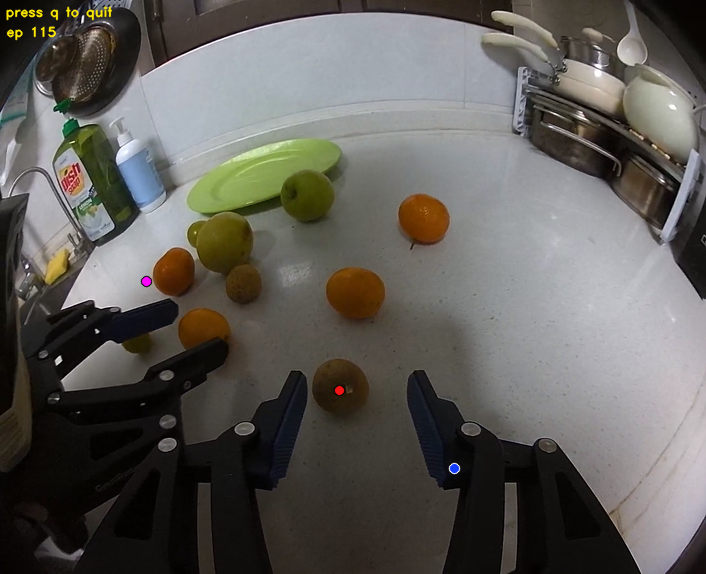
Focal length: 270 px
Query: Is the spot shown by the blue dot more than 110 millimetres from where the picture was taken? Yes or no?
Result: no
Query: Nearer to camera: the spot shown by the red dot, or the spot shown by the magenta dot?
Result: the spot shown by the red dot
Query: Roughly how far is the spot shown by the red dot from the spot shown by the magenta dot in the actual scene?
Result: 248 millimetres
